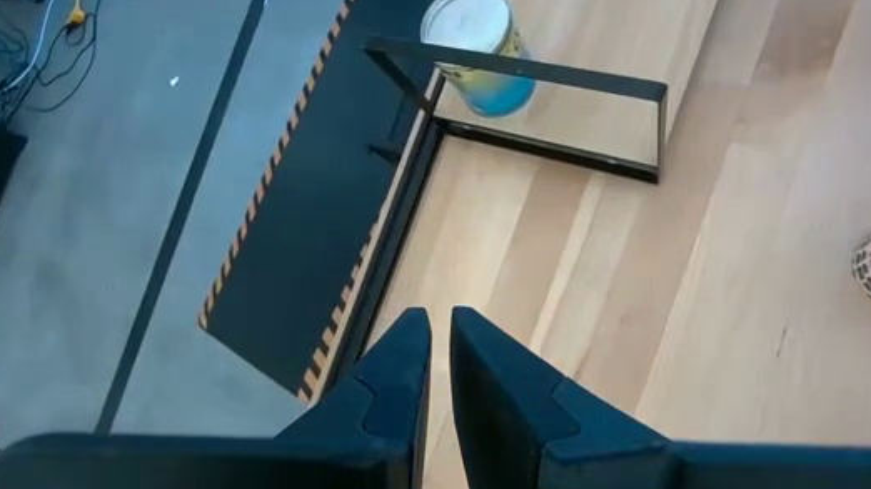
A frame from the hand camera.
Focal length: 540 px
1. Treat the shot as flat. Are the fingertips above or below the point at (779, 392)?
above
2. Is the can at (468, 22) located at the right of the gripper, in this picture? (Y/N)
Y
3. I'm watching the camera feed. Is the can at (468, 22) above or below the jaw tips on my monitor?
above
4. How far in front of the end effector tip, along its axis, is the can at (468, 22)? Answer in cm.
about 33.0 cm
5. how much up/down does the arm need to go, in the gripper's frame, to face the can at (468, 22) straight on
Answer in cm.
up 6.8 cm
